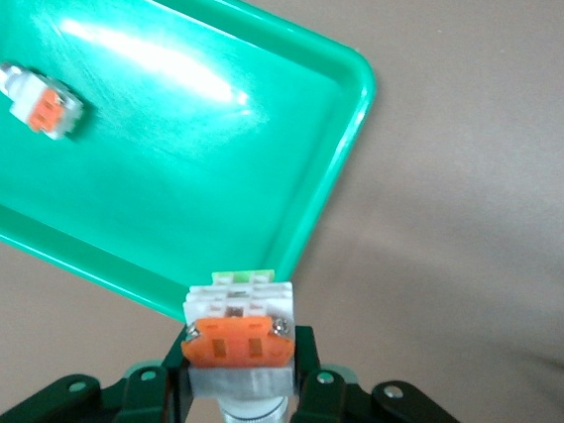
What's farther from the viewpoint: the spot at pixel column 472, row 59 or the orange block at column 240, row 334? The spot at pixel column 472, row 59 is further away.
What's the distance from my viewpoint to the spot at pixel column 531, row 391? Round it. Roughly 35 cm from the viewpoint.
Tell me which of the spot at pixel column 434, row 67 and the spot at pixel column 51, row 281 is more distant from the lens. The spot at pixel column 51, row 281 is farther.
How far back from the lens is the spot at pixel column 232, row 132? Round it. About 31 cm from the camera.
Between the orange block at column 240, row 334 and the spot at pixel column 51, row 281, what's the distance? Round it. I'd say 31 cm.
